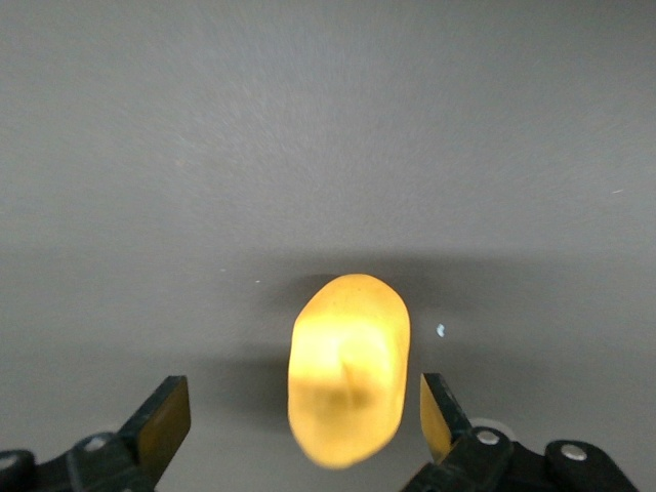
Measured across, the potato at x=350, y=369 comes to 5.4 cm.
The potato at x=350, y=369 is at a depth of 16.6 cm.
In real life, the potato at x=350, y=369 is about 9.0 cm long.
